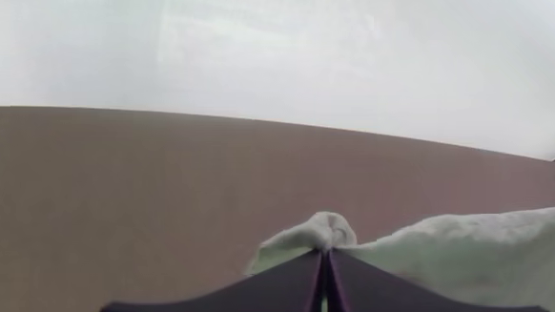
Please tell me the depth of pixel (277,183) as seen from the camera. 254 millimetres
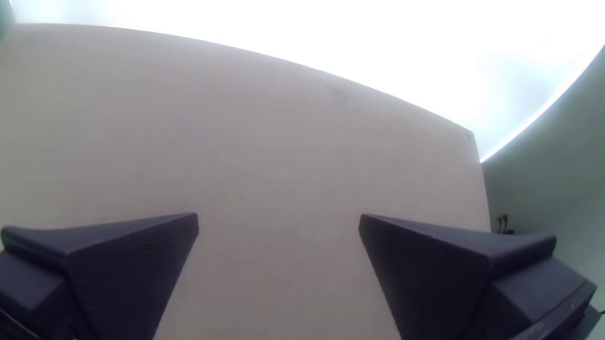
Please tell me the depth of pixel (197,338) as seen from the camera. 207 millimetres
